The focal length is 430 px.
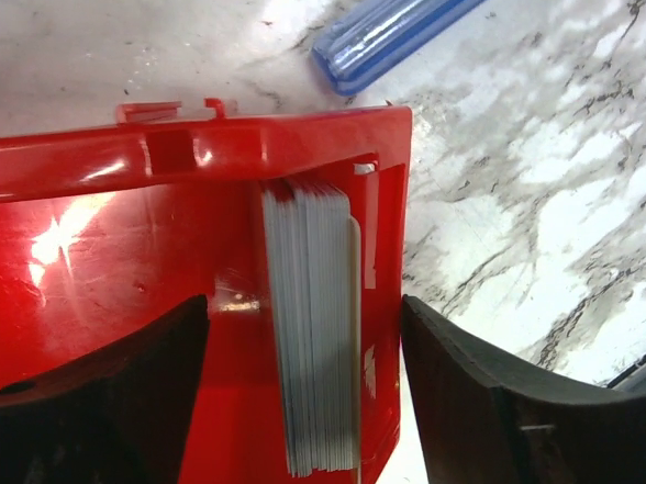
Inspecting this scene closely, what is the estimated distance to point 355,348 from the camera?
0.114 m

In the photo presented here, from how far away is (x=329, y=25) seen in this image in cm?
13.9

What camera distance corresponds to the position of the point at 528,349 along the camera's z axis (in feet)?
0.633

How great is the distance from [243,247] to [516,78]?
11.4 centimetres

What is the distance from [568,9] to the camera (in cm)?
14.7

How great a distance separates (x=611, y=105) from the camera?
160mm

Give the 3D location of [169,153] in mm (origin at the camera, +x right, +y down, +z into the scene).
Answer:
(-28, -16, 79)

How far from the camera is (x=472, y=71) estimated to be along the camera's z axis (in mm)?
150

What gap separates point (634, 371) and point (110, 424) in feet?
0.762

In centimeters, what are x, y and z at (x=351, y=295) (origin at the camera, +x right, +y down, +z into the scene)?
(0.7, 1.4, 10.9)

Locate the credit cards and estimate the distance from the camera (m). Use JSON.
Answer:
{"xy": [318, 338], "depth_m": 0.111}

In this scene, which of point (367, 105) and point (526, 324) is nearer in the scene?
point (367, 105)

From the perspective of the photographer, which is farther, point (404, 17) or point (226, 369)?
point (226, 369)

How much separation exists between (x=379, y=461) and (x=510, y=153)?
0.120 meters

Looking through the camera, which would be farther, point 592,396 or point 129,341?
point 129,341

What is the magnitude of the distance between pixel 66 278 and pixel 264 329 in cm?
7.4

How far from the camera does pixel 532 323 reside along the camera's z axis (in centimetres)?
18.8

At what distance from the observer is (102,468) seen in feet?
0.251
